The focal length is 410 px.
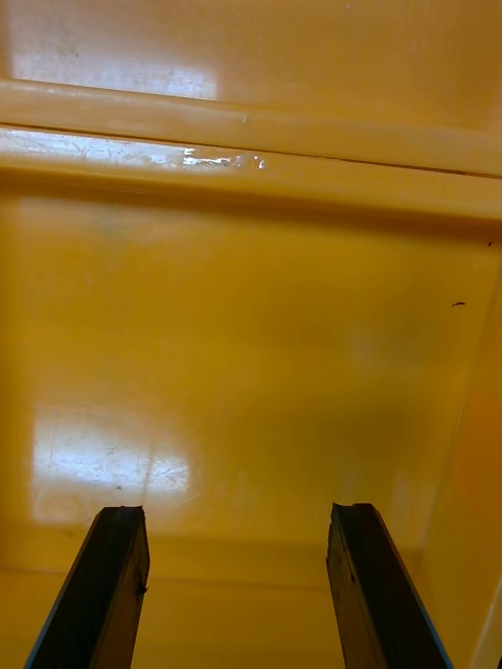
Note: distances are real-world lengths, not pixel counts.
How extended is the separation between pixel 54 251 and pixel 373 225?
0.580 ft

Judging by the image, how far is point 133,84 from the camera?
0.205 metres

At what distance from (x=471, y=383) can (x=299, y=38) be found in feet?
0.713

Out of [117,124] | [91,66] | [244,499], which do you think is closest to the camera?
[117,124]

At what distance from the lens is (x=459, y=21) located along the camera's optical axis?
0.199 meters

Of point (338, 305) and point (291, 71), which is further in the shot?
point (338, 305)

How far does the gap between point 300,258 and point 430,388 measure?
11.7cm

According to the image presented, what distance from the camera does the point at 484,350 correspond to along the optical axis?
244 mm

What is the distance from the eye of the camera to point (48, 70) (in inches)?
7.95

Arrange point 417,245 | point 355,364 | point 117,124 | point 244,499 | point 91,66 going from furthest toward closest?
1. point 244,499
2. point 355,364
3. point 417,245
4. point 91,66
5. point 117,124

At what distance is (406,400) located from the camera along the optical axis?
25.8 cm

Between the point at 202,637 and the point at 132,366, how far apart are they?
188mm

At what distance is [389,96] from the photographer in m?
0.208

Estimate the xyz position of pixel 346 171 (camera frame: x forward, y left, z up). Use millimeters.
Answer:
(158, -41, 59)

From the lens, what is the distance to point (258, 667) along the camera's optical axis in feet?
0.852

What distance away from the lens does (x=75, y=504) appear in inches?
10.89

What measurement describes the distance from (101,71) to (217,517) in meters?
0.276

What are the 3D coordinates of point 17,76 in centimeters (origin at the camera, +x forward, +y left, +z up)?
(20.3, 11.2, 12.4)

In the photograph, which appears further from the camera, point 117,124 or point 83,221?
point 83,221

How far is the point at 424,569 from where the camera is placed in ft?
0.948

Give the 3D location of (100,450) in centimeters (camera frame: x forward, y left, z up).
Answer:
(26.5, 9.0, -8.1)

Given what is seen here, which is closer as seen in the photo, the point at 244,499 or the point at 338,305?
the point at 338,305
